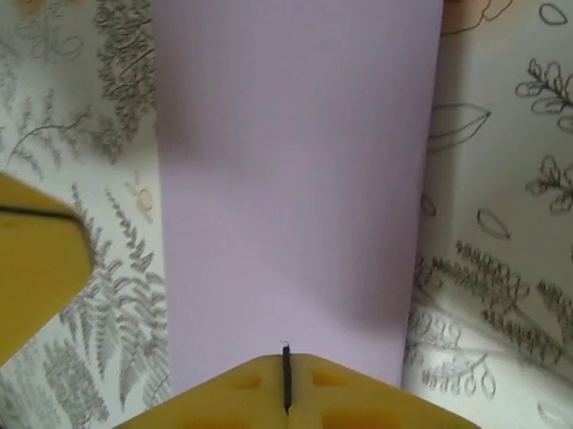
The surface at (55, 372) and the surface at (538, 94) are 28.4 cm apart.
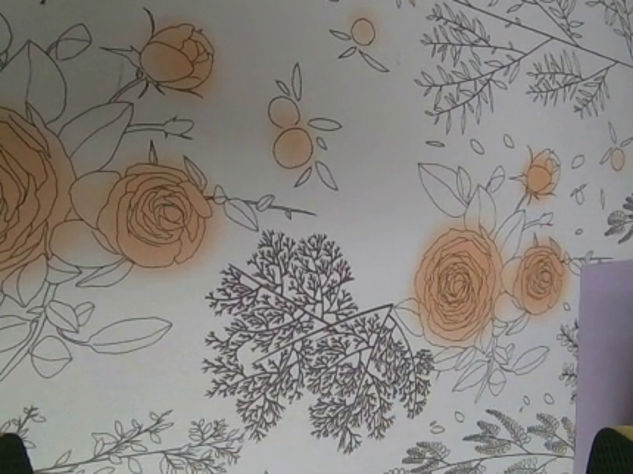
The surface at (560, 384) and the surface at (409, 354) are 8.1 cm apart.
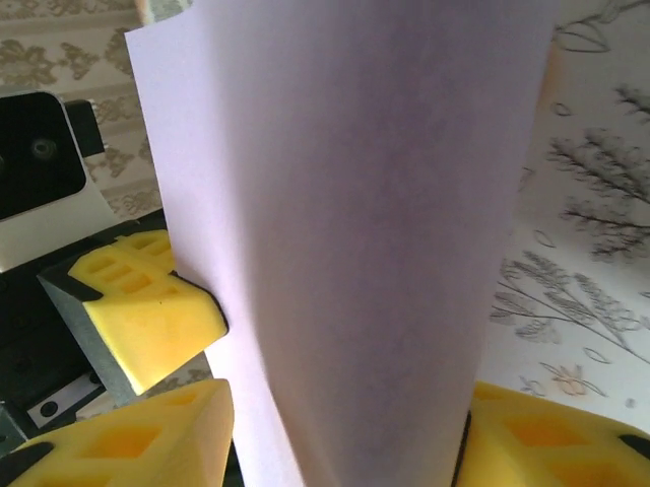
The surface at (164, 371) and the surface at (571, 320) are 12.5 cm apart.
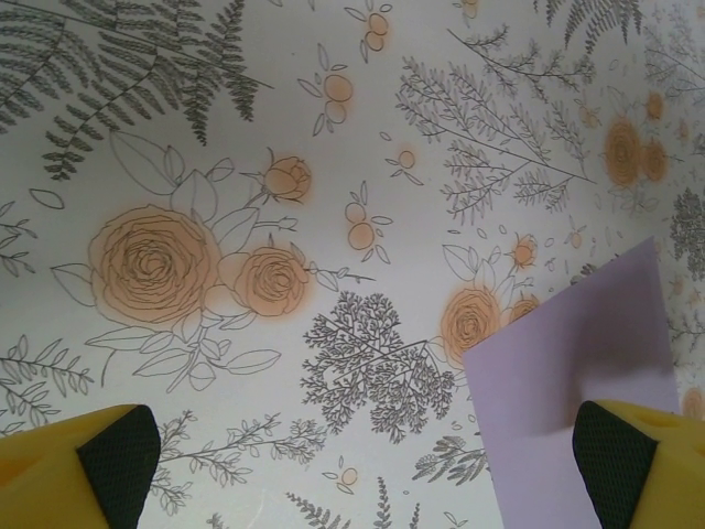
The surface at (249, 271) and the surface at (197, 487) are 7.9 cm apart.
